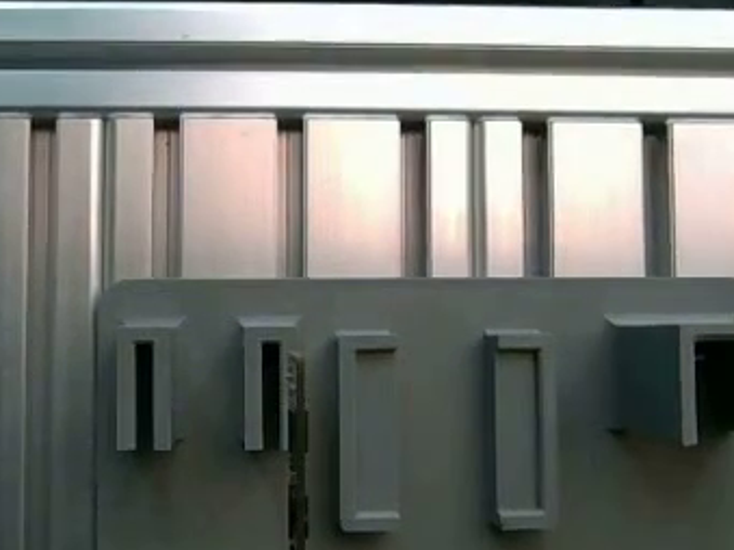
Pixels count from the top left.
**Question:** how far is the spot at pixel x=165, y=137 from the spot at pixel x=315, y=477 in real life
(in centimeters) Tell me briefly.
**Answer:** approx 11.6cm

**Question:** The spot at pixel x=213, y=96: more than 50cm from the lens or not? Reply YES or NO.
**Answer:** NO

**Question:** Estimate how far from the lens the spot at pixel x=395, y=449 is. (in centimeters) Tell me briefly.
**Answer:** 25.9cm or so.

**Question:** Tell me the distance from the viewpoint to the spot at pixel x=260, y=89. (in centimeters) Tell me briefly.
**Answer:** Roughly 27.1cm.

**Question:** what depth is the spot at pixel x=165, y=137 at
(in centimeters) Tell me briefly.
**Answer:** 26.8cm, roughly.

